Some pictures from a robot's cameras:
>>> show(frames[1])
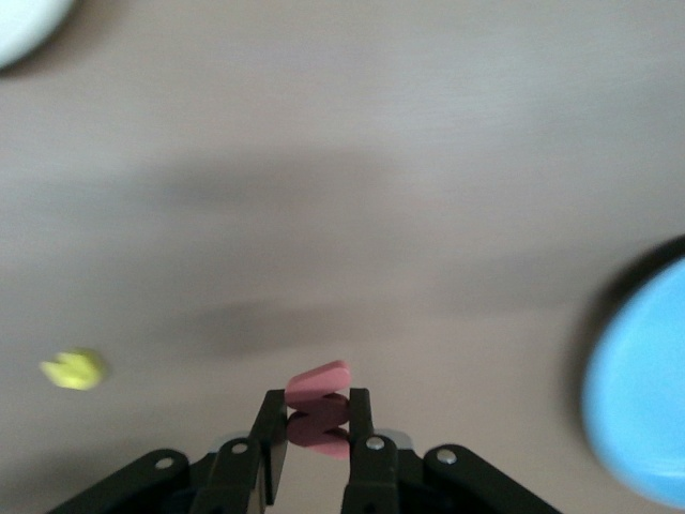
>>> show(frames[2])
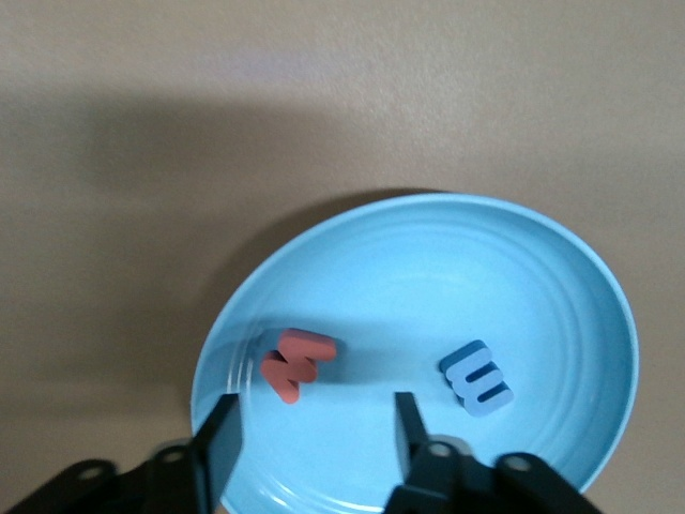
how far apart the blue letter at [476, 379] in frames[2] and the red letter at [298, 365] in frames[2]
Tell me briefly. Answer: The distance is about 8.4cm.
